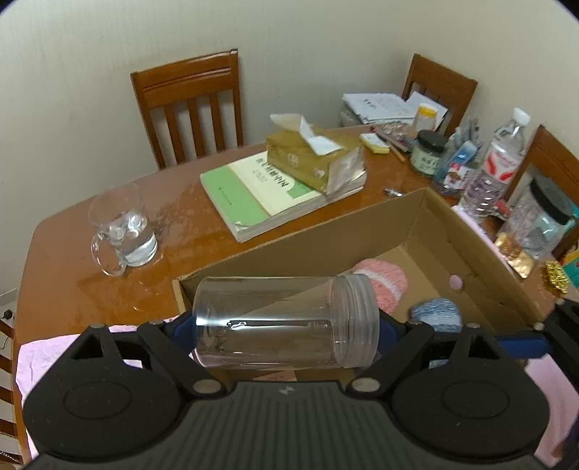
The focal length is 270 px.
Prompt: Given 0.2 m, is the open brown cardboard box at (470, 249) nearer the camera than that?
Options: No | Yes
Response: No

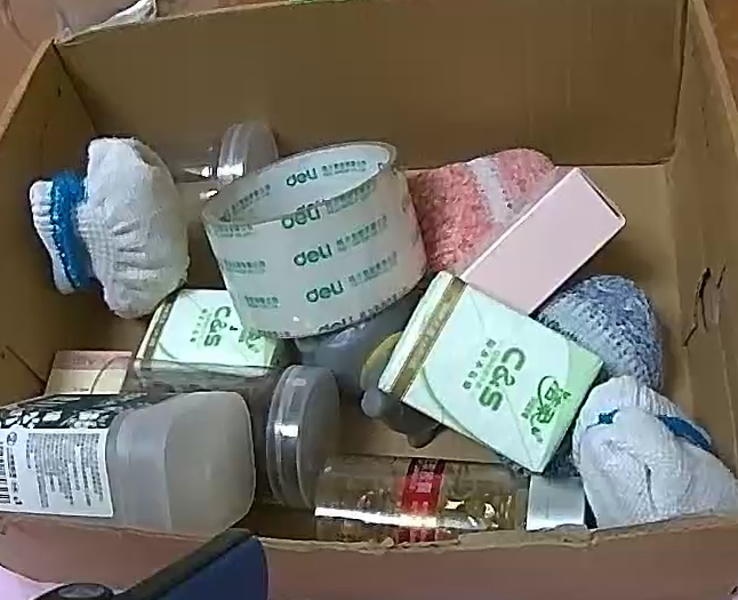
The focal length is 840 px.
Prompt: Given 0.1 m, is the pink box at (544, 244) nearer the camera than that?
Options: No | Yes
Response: No

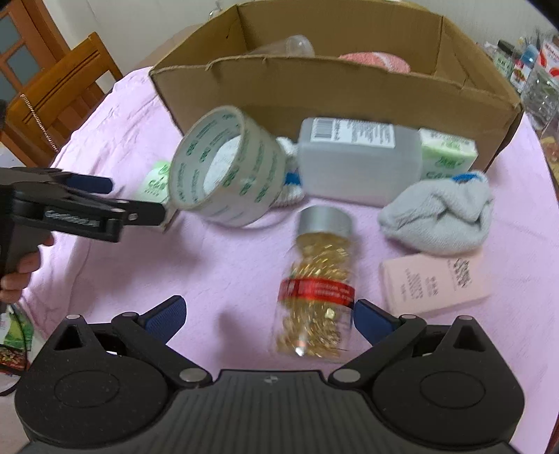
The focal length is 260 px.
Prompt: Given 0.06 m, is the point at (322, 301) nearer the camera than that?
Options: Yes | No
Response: No

